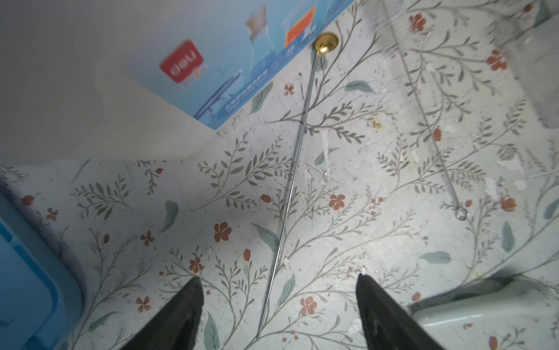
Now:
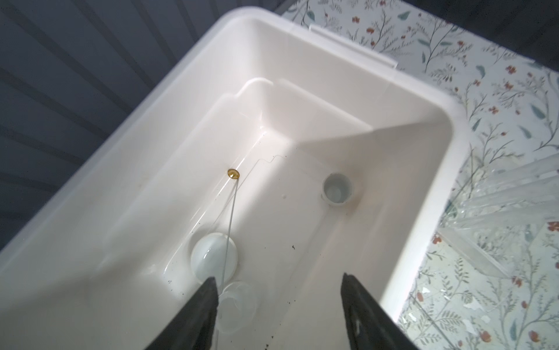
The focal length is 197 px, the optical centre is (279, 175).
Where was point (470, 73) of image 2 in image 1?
out of view
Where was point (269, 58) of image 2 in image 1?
out of view
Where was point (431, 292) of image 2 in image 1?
[458, 132]
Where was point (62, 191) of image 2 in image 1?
out of view
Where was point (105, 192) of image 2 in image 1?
out of view
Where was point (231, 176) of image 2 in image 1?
out of view
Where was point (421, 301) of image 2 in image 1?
[437, 140]
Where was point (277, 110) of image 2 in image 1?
out of view
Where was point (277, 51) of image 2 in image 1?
out of view
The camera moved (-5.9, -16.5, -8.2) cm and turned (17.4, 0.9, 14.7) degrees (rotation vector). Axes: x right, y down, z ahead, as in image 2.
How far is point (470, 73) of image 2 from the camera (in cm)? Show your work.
In image 1: out of view, so can't triangulate
Depth by eye ≈ 35.5 cm
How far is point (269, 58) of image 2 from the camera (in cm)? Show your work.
In image 1: out of view, so can't triangulate
Depth by eye ≈ 21.6 cm
